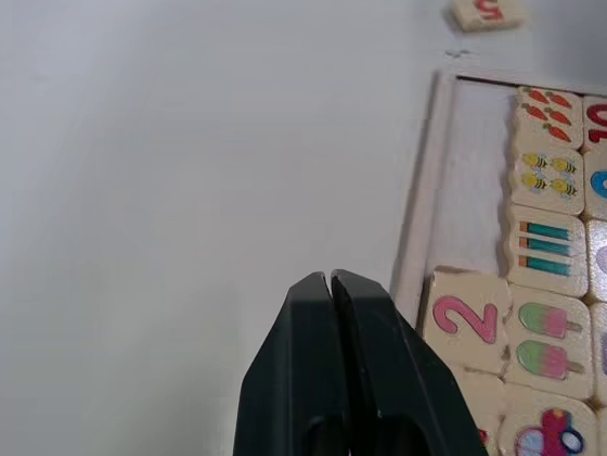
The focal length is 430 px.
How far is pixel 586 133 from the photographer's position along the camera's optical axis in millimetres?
192

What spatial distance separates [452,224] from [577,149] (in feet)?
0.233

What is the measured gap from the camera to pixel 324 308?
0.249 feet

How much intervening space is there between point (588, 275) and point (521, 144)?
0.064m

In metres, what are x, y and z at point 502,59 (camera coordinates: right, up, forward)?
(0.104, 0.088, 0.226)

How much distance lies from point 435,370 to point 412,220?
0.366 feet

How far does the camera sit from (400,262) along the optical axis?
0.164m

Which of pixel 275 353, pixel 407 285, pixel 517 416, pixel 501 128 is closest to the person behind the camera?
pixel 275 353

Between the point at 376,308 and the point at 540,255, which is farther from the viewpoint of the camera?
the point at 540,255

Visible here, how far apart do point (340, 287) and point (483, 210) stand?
0.360 ft

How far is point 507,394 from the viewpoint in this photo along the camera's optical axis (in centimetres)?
13.5

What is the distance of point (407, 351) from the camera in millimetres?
69

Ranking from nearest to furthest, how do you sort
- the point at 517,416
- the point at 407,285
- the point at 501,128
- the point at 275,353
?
the point at 275,353 → the point at 517,416 → the point at 407,285 → the point at 501,128

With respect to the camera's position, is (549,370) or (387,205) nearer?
(549,370)

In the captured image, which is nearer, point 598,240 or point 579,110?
point 598,240

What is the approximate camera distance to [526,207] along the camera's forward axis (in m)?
0.173

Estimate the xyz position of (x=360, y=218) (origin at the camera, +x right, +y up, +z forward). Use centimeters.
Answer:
(2.3, 0.4, 17.6)

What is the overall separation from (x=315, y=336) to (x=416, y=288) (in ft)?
0.314

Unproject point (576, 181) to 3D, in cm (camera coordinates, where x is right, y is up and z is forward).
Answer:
(11.3, 1.9, 17.8)

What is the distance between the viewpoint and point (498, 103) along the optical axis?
20.8 centimetres

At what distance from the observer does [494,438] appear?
5.05 inches

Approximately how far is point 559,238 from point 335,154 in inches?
3.79

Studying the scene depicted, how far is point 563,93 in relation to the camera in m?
0.206
